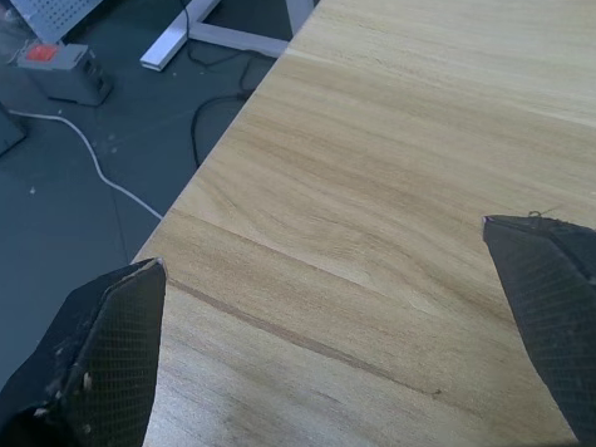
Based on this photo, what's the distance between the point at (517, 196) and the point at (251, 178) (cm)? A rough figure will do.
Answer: Somewhere around 9 cm.
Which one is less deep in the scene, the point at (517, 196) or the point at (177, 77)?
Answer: The point at (517, 196).
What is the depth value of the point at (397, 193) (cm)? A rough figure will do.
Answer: 17 cm or so.
